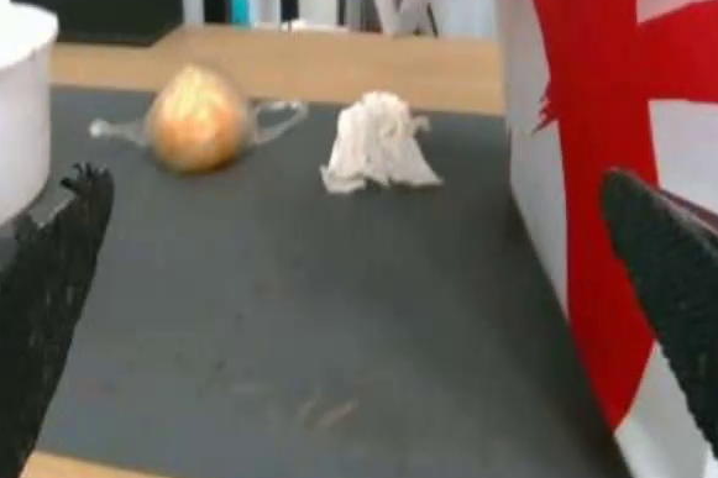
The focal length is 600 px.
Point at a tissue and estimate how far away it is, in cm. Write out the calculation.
Pixel: (377, 148)
Endpoints: (373, 91), (381, 184)
Apparent span = √((381 - 373)² + (184 - 91)²) = 93 px
Real span ≈ 7.9 cm
Distance from the camera = focal length · real span / apparent span = 600 · 7.9 / 93 = 51.0 cm
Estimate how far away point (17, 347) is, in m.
0.091
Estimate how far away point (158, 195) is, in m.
0.485
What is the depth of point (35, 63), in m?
0.423
